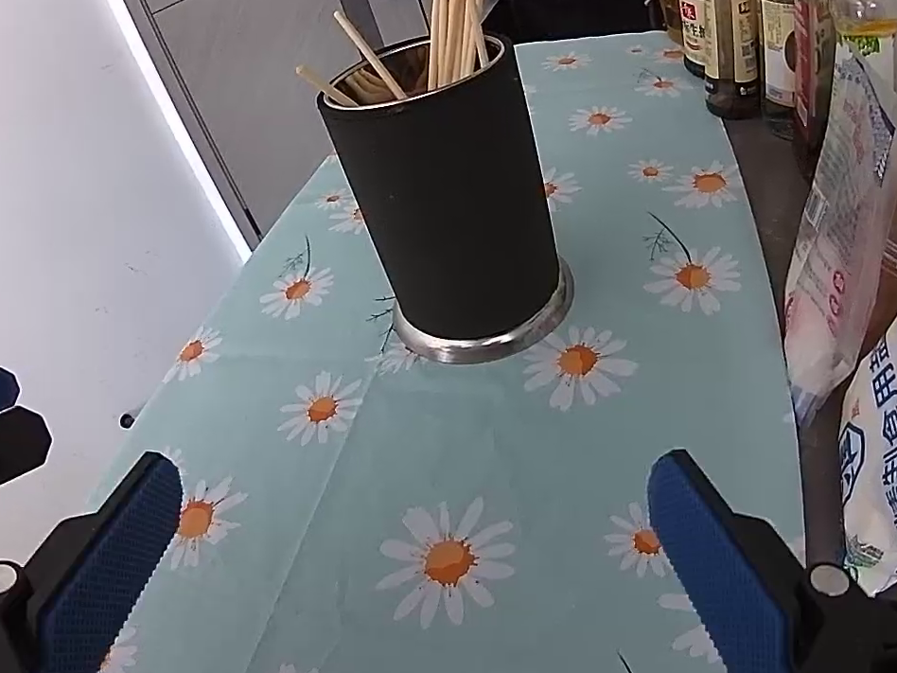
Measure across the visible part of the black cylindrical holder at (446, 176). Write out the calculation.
Actual size: about 19.4 cm
Edge pixels: (407, 42), (486, 358)
Size in pixels = sqrt((486 - 407)^2 + (358 - 42)^2) = 326 px
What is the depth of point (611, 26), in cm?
102.5
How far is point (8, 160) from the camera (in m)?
1.176
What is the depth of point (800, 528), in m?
0.198
